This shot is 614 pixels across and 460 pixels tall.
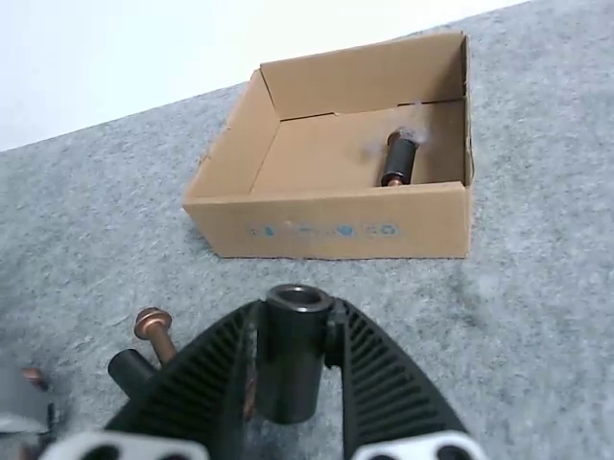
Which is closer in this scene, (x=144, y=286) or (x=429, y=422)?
(x=429, y=422)

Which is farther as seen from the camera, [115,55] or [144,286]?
[115,55]

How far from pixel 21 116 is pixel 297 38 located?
12.39 inches

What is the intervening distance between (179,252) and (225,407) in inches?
8.83

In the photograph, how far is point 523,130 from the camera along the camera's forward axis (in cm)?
28.4

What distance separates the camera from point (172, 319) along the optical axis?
256 millimetres

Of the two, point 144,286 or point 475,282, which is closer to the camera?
point 475,282

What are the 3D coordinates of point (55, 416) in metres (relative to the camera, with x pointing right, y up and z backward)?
(-0.140, -0.099, -0.230)

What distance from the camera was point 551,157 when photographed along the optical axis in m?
0.261

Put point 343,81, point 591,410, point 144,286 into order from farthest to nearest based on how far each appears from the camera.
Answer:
point 343,81
point 144,286
point 591,410

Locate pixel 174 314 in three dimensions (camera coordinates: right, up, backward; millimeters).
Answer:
(-86, -50, -258)

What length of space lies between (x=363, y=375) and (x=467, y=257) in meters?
0.151

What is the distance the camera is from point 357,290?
0.768 ft

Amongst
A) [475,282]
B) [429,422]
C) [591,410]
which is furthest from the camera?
[475,282]

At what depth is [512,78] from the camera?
0.326 meters

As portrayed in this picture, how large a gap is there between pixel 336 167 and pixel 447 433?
247mm

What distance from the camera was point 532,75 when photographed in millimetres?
322

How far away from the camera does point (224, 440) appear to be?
0.079 metres

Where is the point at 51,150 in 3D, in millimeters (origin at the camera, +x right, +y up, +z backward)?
(-285, 85, -463)

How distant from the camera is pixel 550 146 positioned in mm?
268

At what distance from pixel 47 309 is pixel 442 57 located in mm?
318

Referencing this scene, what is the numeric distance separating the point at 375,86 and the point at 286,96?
0.238 feet

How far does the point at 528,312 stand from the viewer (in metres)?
0.200
